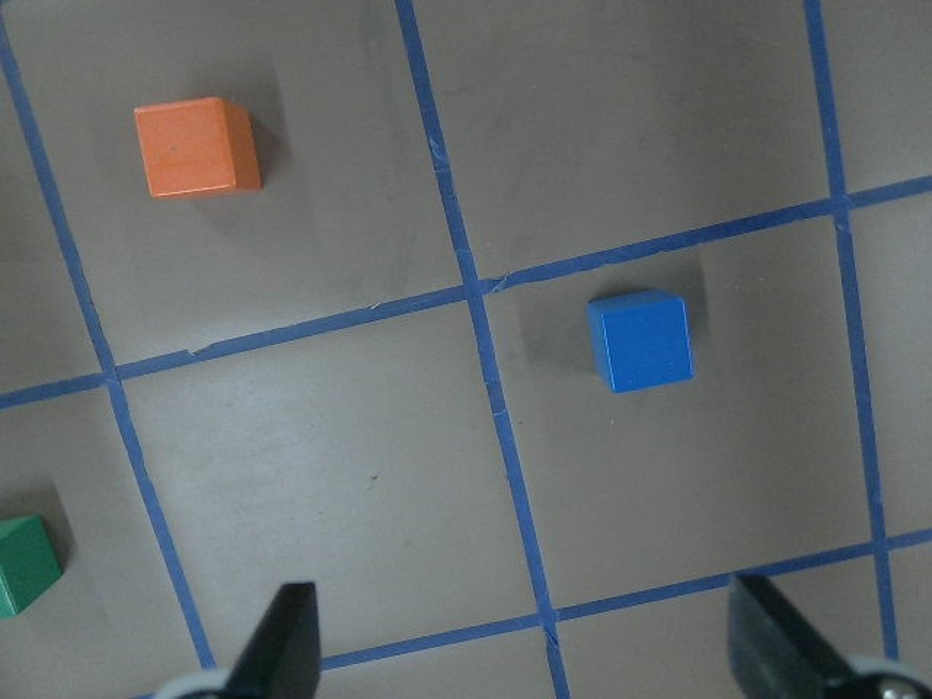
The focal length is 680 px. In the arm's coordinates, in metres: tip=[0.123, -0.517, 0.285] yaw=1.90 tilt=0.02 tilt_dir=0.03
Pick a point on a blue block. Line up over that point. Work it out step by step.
Blue block: at (638, 328)
Spot straight below the gripper: (490, 381)
Error right in the image ≈ 0.084 m
Error up in the image ≈ 0.039 m
Image right, in the arm's axes = (cos(yaw), sin(yaw)) = (cos(1.90), sin(1.90)) = (-0.323, 0.946)
Image up, in the arm's axes = (-sin(yaw), cos(yaw)) = (-0.946, -0.323)
Move = error right × image right + error up × image up = 0.084 × (-0.323, 0.946) + 0.039 × (-0.946, -0.323) = (-0.064, 0.067) m
New position = tip + move = (0.123, -0.517) + (-0.064, 0.067) = (0.059, -0.450) m
Distance to move = √((-0.064)² + 0.067²) = 0.093 m
Lined up to begin with (within 0.02 m)? 0.093 ≥ 0.02, so no
